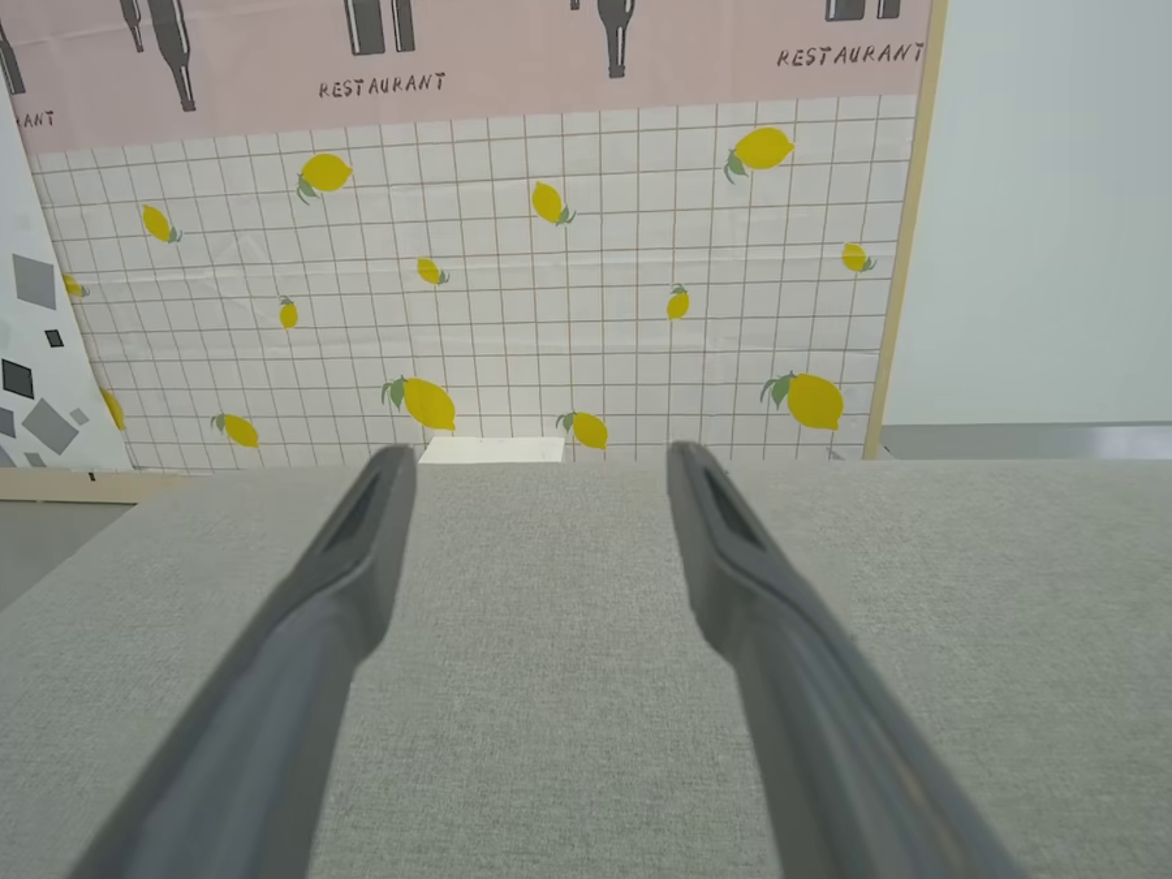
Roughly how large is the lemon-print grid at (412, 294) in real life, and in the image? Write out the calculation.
Real span ≈ 125.8 cm
Edges: (77, 307), (889, 276)
Span in pixels = √((889 - 77)² + (307 - 276)²) = 813 px
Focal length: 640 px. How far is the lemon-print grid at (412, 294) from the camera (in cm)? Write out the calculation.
Depth = focal length · real span / span in pixels = 640 · 125.8 / 813 = 99.0 cm
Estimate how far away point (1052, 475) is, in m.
0.430
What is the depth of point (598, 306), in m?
0.946
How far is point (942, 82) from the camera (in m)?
0.926
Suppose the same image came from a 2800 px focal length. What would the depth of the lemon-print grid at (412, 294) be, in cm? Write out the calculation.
Depth = focal length · real span / span in pixels = 2800 · 125.8 / 813 = 433.3 cm
